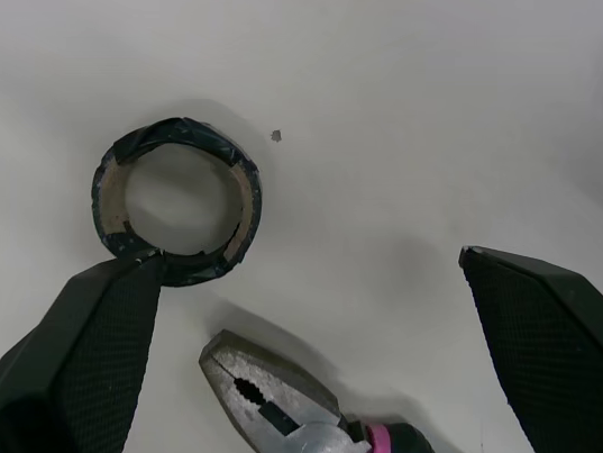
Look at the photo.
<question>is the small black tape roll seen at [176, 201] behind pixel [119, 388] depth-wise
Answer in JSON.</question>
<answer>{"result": true}</answer>
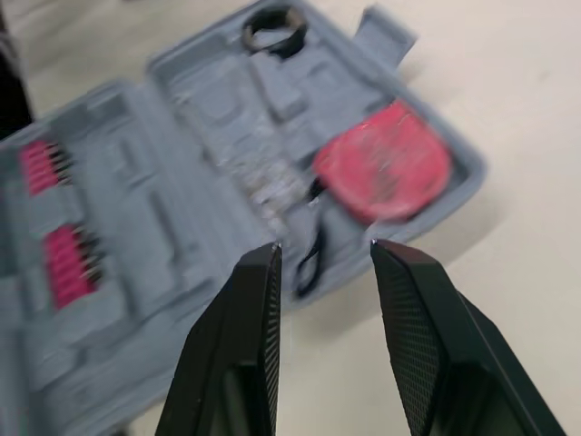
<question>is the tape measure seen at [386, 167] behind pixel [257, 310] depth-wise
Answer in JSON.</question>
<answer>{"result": true}</answer>
